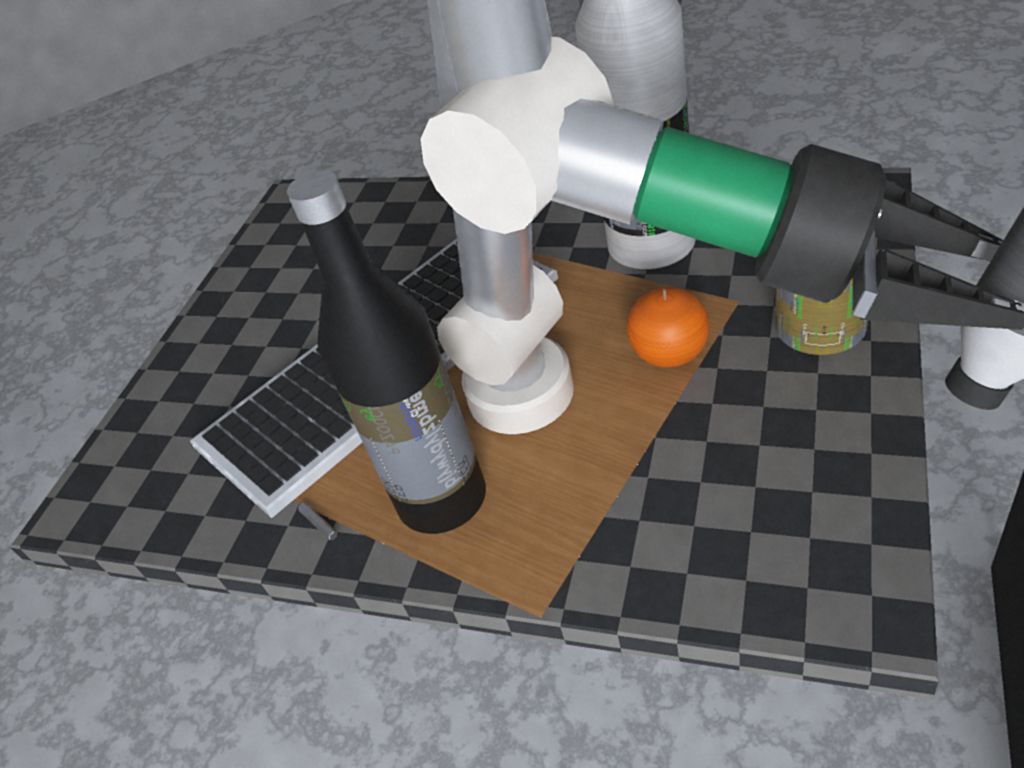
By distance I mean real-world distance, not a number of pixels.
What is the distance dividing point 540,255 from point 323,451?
0.311 metres

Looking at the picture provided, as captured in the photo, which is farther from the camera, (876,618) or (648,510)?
(648,510)

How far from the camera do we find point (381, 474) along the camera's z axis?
67.1 cm

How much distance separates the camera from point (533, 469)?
0.732 meters

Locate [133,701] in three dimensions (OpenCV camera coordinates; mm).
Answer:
(-630, 529, 1495)

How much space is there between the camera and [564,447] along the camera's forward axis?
0.742 m

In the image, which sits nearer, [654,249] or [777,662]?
[777,662]

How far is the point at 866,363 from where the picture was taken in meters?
0.742

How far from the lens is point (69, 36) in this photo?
3.098 metres

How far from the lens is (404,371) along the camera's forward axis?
0.587 metres

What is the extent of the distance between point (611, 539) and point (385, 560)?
17.6cm

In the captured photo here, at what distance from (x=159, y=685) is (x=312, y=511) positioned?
0.968 meters

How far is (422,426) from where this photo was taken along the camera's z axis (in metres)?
0.623

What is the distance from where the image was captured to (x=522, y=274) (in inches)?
26.07

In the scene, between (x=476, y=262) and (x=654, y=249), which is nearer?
(x=476, y=262)

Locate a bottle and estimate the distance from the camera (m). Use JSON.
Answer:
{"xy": [388, 370], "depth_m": 0.580}

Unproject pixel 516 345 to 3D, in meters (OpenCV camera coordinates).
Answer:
(0.003, -0.030, 0.694)

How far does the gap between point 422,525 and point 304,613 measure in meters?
0.941
